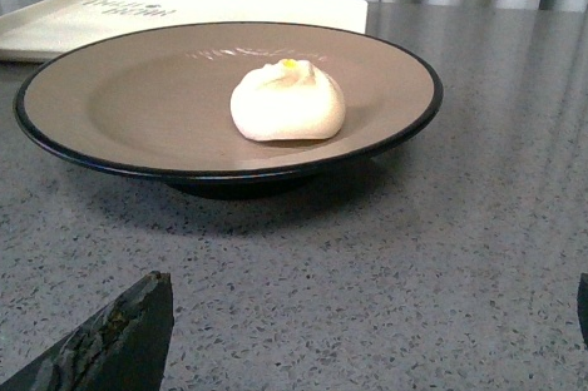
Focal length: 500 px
If the jaws kept going straight ahead, would they pass within 0.05 m of the cream-white bun near (288, 102)? Return a boolean.
True
In which lateral direction, left or right, does the black-rimmed beige plate near (112, 94) sit relative to the gripper?
Left
Does the TCP fall short of the cream-white bun near (288, 102) after 0.3 m along its heading? Return a boolean.
False
How far forward must the end effector still travel before its fingertips come level with the black-rimmed beige plate near (112, 94)?
Approximately 0.198 m
